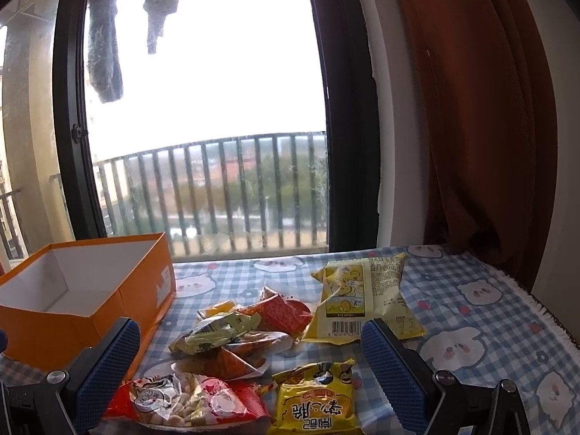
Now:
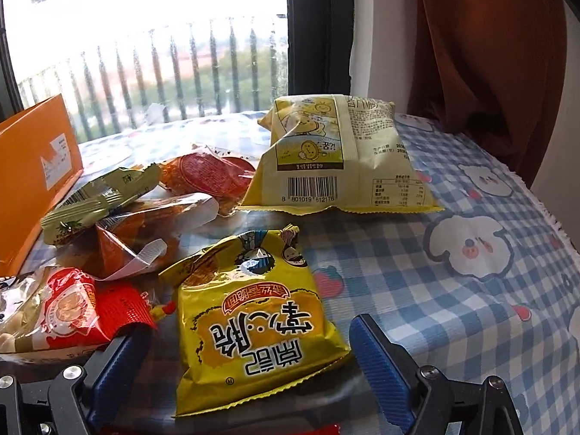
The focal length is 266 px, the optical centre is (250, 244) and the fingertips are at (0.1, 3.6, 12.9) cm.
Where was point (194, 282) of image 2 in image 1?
[289, 382]
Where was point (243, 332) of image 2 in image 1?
[307, 410]
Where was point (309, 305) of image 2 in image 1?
[344, 403]
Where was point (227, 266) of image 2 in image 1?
[308, 378]
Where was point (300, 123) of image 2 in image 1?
[341, 288]
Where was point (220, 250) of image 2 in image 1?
[306, 369]
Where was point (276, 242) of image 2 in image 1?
[337, 369]
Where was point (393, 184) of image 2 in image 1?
[394, 322]
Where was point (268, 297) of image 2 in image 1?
[324, 396]
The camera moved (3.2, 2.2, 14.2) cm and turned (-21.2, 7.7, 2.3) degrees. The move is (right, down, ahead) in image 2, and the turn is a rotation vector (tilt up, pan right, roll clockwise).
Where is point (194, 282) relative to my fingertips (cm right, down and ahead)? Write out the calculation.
Match in image 1: (289, 382)
Lens distortion: too large to triangulate
Estimated depth: about 13.6 cm
Right of the camera = (x - centre x) * depth / focal length = (194 - 250) * 13.6 / 266 = -2.9 cm
Down from the camera = (y - centre y) * depth / focal length = (282 - 244) * 13.6 / 266 = 1.9 cm
Offset = (right, down, depth) - fingertips = (-2.9, 1.9, 13.6) - (0.1, 3.6, 12.9) = (-3.0, -1.7, 0.7) cm
Would closing now pinch that exact spot? maybe
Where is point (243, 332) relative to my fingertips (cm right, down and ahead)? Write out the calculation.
Match in image 1: (307, 410)
Lens distortion: too large to triangulate
Estimated depth: about 11.4 cm
Right of the camera = (x - centre x) * depth / focal length = (243 - 250) * 11.4 / 266 = -0.3 cm
Down from the camera = (y - centre y) * depth / focal length = (332 - 244) * 11.4 / 266 = 3.8 cm
Offset = (right, down, depth) - fingertips = (-0.3, 3.8, 11.4) - (0.1, 3.6, 12.9) = (-0.4, 0.2, -1.5) cm
Would closing now pinch that exact spot? yes
